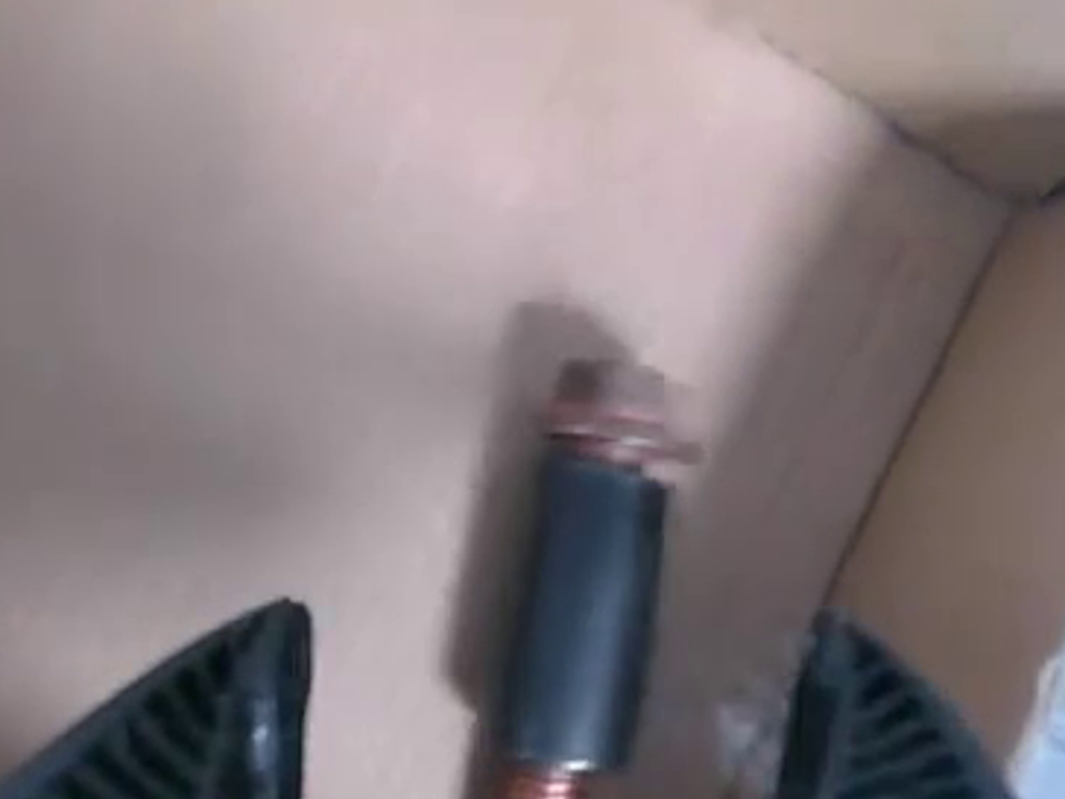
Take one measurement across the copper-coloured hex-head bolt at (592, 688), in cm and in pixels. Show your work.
Actual size ≈ 1.6 cm
Edges: (506, 674), (639, 697)
Size in pixels = √((639 - 506)² + (697 - 674)²) = 135 px
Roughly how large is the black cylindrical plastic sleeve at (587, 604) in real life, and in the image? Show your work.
Actual size ≈ 3.7 cm
Edges: (558, 768), (613, 466)
Size in pixels = √((613 - 558)² + (768 - 466)²) = 307 px
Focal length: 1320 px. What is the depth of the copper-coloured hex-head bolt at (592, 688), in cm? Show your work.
Distance = focal length · actual size / size in pixels = 1320 · 1.6 / 135 = 15.6 cm
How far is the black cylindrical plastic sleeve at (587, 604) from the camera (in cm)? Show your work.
Distance = focal length · actual size / size in pixels = 1320 · 3.7 / 307 = 15.9 cm
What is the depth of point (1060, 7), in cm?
14.7
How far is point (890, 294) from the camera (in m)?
0.18
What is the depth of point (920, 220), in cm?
18.1
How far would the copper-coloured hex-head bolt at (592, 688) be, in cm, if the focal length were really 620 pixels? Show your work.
Distance = focal length · actual size / size in pixels = 620 · 1.6 / 135 = 7.3 cm
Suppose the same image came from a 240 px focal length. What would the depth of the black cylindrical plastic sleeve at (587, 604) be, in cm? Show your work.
Distance = focal length · actual size / size in pixels = 240 · 3.7 / 307 = 2.9 cm
